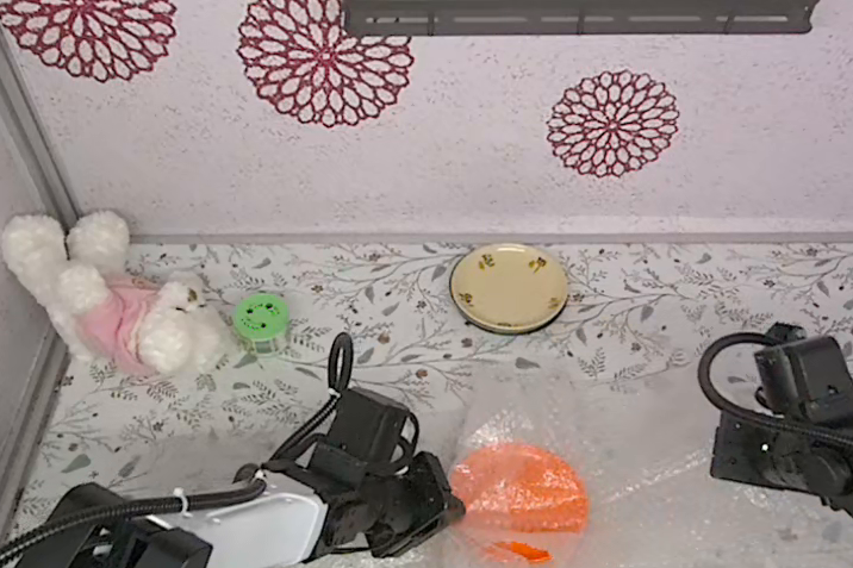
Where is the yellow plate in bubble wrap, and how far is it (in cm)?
(508, 289), 116.0 cm
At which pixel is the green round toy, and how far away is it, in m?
(256, 316), 1.092 m
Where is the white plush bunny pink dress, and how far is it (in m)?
(147, 326), 1.003 m
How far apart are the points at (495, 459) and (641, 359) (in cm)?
25.4
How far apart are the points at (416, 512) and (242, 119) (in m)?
0.57
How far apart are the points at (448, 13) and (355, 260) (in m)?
0.41
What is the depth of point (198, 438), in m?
1.04
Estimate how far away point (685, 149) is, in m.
1.17
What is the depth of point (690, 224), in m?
1.27
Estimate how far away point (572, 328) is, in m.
1.14
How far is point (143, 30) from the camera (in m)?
1.03
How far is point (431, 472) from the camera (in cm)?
84.2
